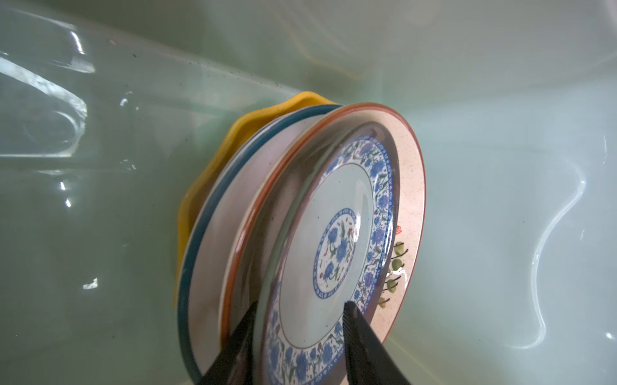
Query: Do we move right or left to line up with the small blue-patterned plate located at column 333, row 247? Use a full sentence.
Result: Horizontally, the small blue-patterned plate located at column 333, row 247 is offset from the gripper to the right.
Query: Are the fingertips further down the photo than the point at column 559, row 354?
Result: No.
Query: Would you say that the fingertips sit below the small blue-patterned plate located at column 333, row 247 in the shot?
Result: Yes.
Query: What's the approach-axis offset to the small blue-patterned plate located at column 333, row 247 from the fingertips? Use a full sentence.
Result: Projected onto the approach axis, the distance from the fingertips to the small blue-patterned plate located at column 333, row 247 comes to 0.044 m.
